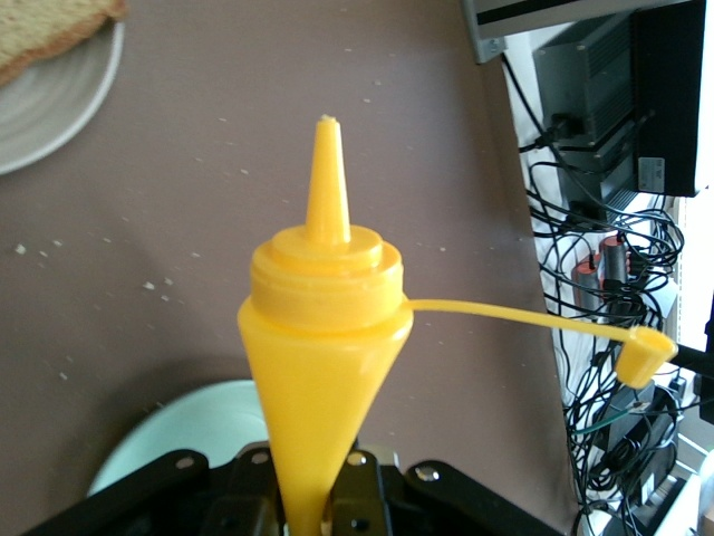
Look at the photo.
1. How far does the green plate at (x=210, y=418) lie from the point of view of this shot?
34.5 centimetres.
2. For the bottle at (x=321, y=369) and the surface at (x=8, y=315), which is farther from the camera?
The surface at (x=8, y=315) sits farther back.
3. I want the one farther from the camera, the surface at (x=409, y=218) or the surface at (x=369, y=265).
The surface at (x=409, y=218) is the more distant one.
